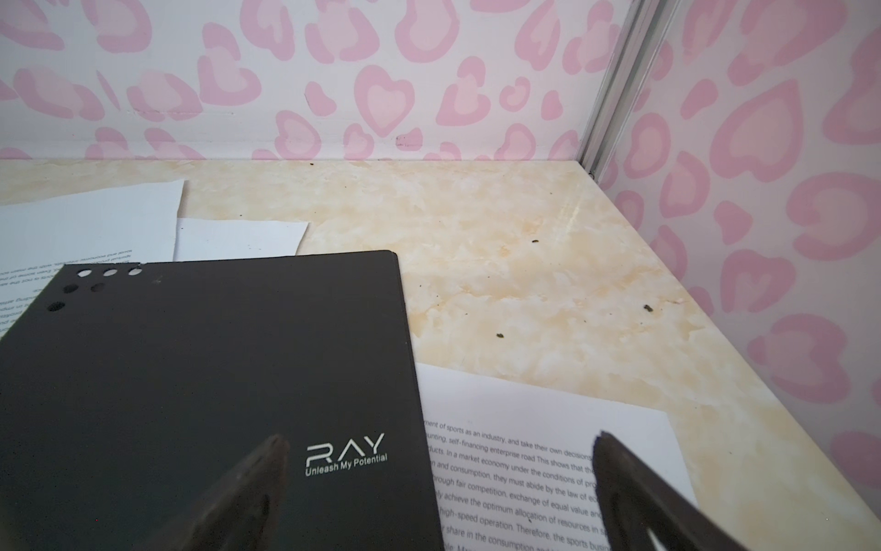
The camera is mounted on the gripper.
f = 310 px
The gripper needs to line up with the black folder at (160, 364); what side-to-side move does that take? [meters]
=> 0.173m to the left.
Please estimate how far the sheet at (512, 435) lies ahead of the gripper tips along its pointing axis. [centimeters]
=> 6.1cm.
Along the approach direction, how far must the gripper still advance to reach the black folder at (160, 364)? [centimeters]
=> 9.1cm.
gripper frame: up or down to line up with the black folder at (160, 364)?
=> Down.
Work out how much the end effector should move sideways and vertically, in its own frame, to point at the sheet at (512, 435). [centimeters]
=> 4.5cm to the right / 7.1cm down.
